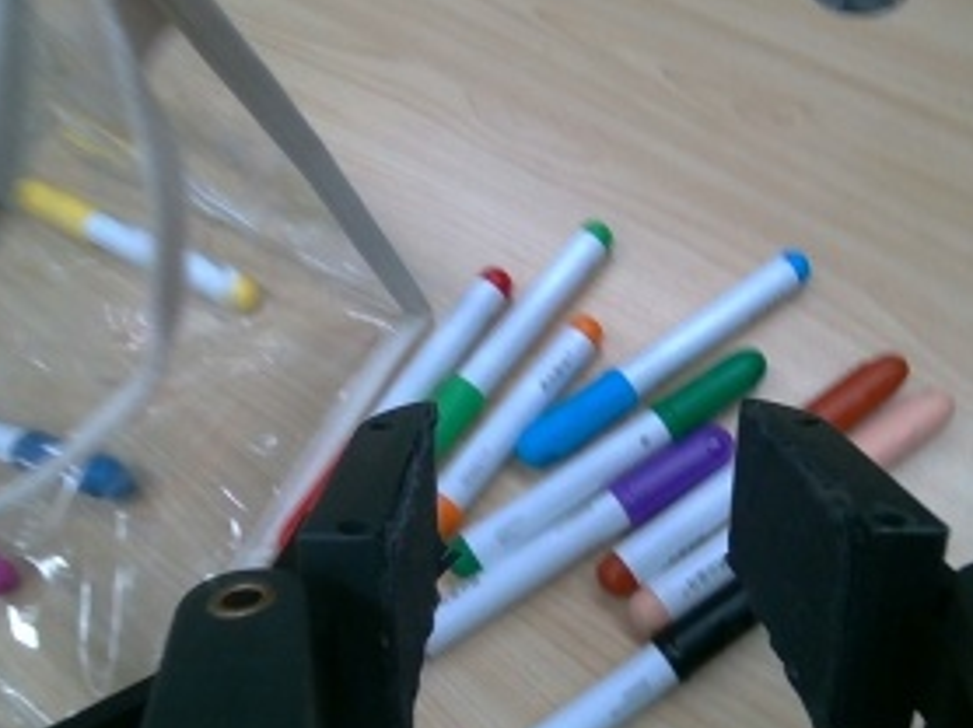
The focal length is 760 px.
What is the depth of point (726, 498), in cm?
25.9
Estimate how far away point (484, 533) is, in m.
0.26
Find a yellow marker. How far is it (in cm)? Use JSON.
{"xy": [47, 204], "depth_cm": 35.5}
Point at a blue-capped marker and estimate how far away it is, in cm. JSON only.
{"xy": [568, 425], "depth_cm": 27.0}
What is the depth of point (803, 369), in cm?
28.7
